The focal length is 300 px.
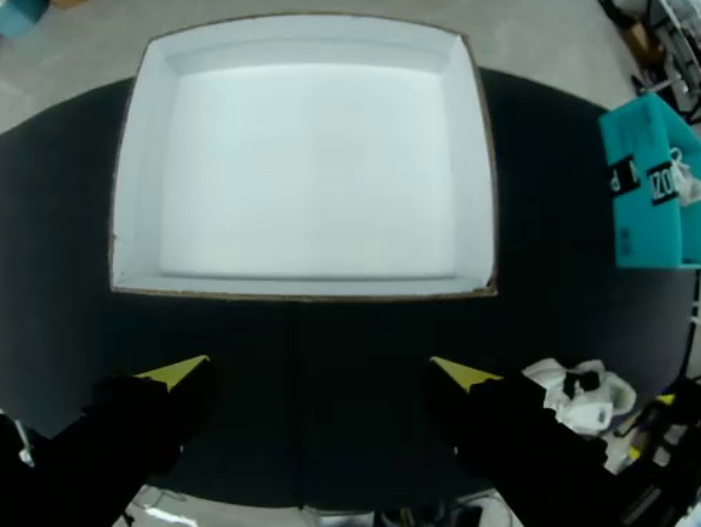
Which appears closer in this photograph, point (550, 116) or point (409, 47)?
point (409, 47)

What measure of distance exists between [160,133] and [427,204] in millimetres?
347

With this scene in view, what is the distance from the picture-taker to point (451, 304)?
1.201 feet

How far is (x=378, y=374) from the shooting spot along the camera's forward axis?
361mm

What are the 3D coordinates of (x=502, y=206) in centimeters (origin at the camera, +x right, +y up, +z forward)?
(20.8, 7.3, 36.9)

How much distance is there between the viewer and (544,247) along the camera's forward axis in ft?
1.241

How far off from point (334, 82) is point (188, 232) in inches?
10.48

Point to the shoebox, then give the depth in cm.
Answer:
(140, 168), 26.5 cm

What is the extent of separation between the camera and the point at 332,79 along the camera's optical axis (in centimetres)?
33.8

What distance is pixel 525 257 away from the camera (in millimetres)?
375

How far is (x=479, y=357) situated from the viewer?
1.226 feet

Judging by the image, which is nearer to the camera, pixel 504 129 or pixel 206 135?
pixel 206 135

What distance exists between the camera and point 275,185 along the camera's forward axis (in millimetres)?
338

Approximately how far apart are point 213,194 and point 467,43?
13.87 inches

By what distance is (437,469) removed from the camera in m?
0.378

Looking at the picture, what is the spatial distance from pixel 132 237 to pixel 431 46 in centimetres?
41.0

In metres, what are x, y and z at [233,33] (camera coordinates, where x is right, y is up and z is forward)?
(-0.127, 0.262, 0.252)
